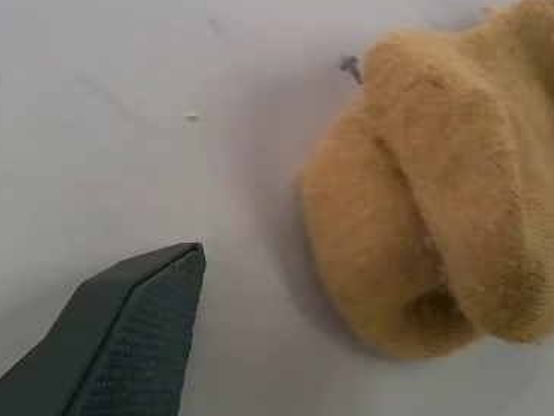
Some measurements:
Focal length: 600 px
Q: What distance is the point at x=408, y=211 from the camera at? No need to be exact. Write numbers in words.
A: Four inches
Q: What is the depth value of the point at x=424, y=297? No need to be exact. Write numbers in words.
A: Five inches
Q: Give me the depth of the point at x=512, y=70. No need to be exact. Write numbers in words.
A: Seven inches
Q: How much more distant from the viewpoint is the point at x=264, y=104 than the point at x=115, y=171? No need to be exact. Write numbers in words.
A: One inch
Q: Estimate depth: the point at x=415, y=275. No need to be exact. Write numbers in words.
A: Four inches
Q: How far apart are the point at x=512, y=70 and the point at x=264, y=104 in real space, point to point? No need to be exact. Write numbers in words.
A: Four inches
